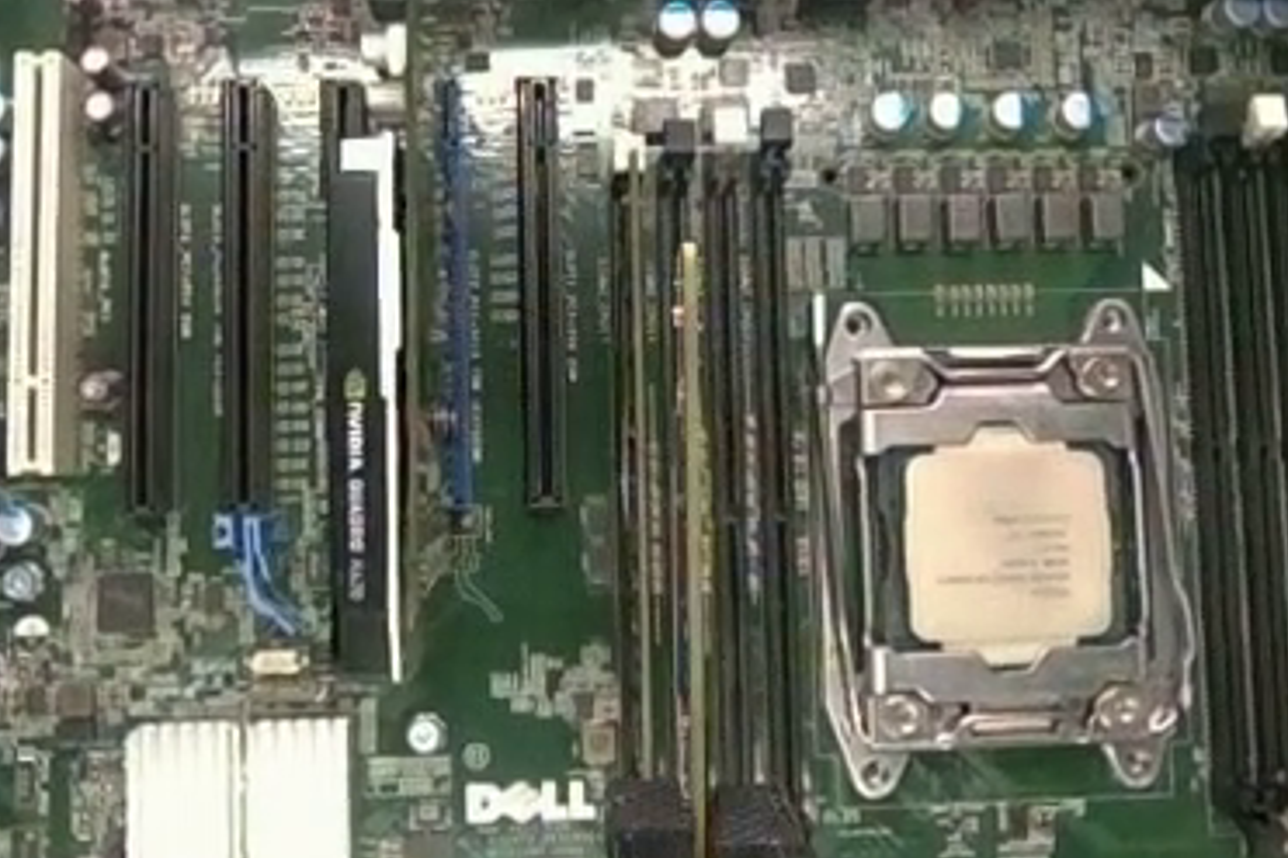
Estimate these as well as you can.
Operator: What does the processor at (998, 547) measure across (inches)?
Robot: Just about 1.7 inches.
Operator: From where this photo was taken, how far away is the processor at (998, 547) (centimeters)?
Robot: Approximately 28.5 centimeters.
